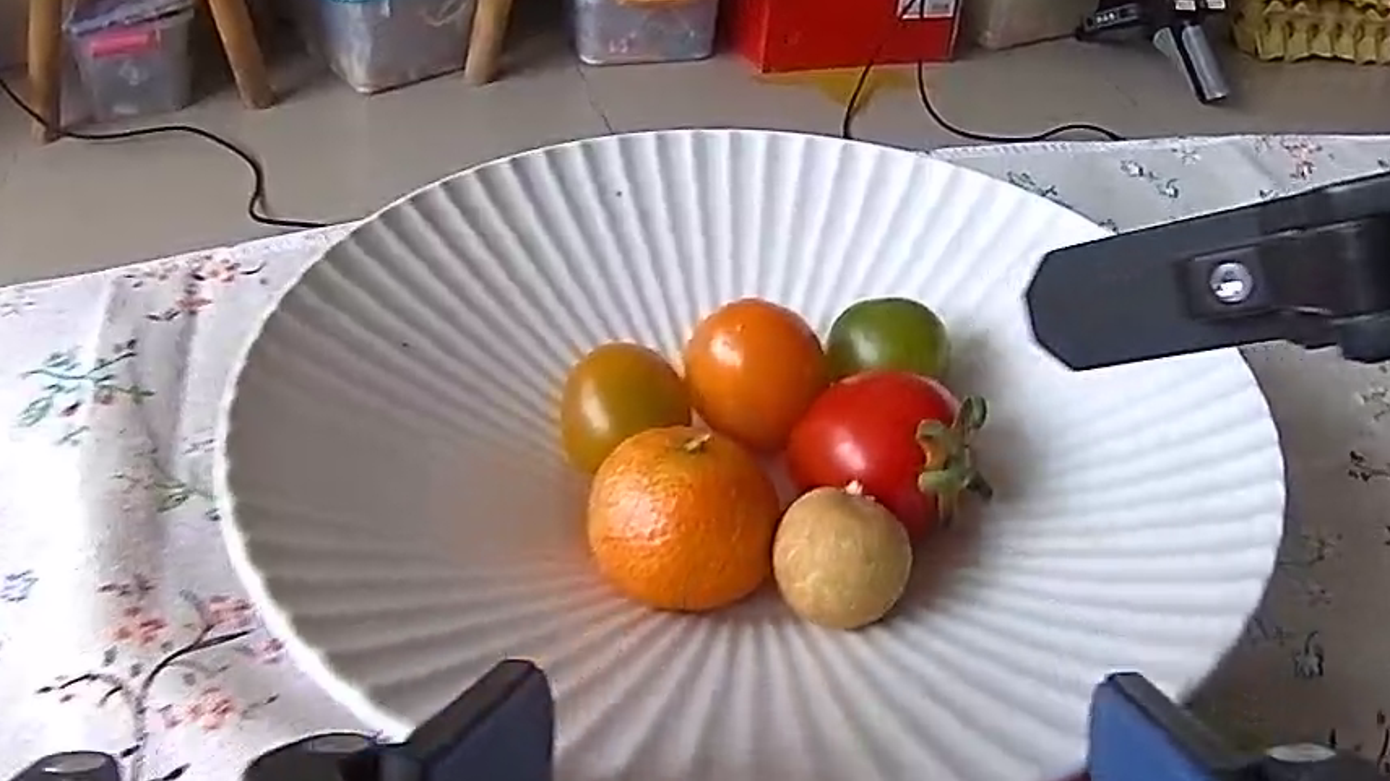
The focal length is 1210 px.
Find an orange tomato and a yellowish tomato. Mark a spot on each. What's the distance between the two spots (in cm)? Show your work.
Orange tomato: pixel (755, 371), depth ≈ 24.5 cm
Yellowish tomato: pixel (624, 406), depth ≈ 24.2 cm
Offset across the image ≈ 2.7 cm
Depth offset = 24.5 - 24.2 = 0.3 cm
Total distance = √(offset across the image² + depth offset²) = √(2.7² + 0.3²) = 2.7 cm
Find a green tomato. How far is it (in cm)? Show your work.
Position in the image: (887, 340)
Opposite edges: (827, 337), (947, 339)
Apparent span = √((947 - 827)² + (339 - 337)²) = 120 px
Physical span ≈ 2.6 cm
Distance = focal length × physical span / apparent span = 1210 × 2.6 / 120 = 26.2 cm
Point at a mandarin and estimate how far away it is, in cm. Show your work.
Position in the image: (681, 520)
Opposite edges: (587, 501), (775, 536)
Apparent span = √((775 - 587)² + (536 - 501)²) = 191 px
Physical span ≈ 3.5 cm
Distance = focal length × physical span / apparent span = 1210 × 3.5 / 191 = 22.2 cm
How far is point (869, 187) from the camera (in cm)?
30.6
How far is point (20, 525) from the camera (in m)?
0.227
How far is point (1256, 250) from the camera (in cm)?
13.8
